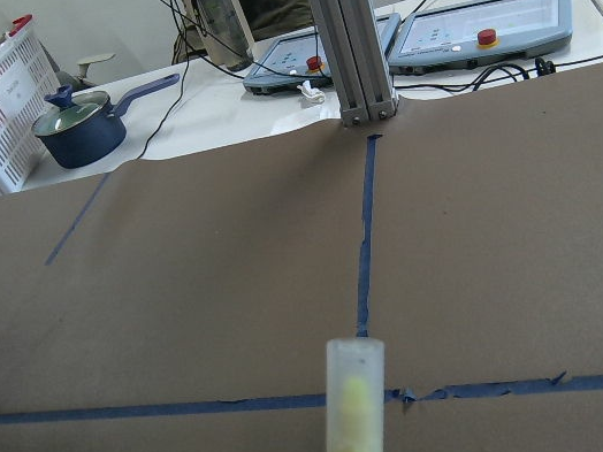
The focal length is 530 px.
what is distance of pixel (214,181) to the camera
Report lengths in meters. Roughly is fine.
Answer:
Roughly 0.67 m.
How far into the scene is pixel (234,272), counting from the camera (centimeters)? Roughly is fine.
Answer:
Roughly 53 cm.
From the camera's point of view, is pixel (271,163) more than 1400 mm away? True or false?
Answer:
False.
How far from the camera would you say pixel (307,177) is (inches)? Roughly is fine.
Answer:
Roughly 24 in.
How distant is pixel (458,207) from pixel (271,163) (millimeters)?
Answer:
Roughly 257 mm.
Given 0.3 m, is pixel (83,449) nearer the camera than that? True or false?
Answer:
False.
